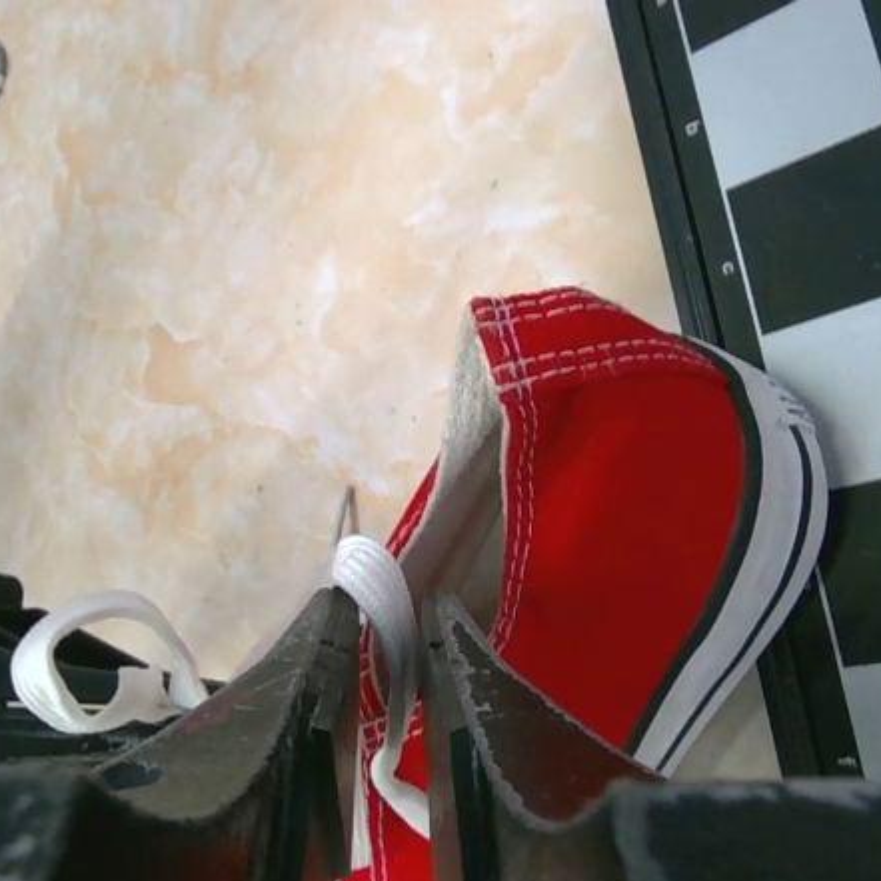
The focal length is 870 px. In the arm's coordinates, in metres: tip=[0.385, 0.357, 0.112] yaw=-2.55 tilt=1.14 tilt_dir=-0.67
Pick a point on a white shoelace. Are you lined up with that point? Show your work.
White shoelace: at (362, 564)
Going straight down, the gripper lands at: (385, 604)
Error right in the image ≈ 0.003 m
Error up in the image ≈ 0.006 m
Image right, in the arm's axes = (cos(yaw), sin(yaw)) = (cos(-2.55), sin(-2.55)) = (-0.830, -0.558)
Image up, in the arm's axes = (-sin(yaw), cos(yaw)) = (0.558, -0.830)
Move = error right × image right + error up × image up = 0.003 × (-0.830, -0.558) + 0.006 × (0.558, -0.830) = (0.001, -0.007) m
Target = tip + move = (0.385, 0.357) + (0.001, -0.007) = (0.386, 0.350) m
Distance to move = √(0.001² + (-0.007)²) = 0.007 m
Lined up (within 0.02 m)? 0.007 < 0.02, so yes
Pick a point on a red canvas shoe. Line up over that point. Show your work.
Red canvas shoe: at (616, 514)
Going straight down, the gripper lands at: (385, 604)
Error right in the image ≈ 0.035 m
Error up in the image ≈ 0.015 m
Image right, in the arm's axes = (cos(yaw), sin(yaw)) = (cos(-2.55), sin(-2.55)) = (-0.830, -0.558)
Image up, in the arm's axes = (-sin(yaw), cos(yaw)) = (0.558, -0.830)
Move = error right × image right + error up × image up = 0.035 × (-0.830, -0.558) + 0.015 × (0.558, -0.830) = (-0.021, -0.032) m
Target = tip + move = (0.385, 0.357) + (-0.021, -0.032) = (0.364, 0.325) m
Distance to move = √((-0.021)² + (-0.032)²) = 0.038 m
Lined up before the move (within 0.02 m)? 0.038 ≥ 0.02, so no
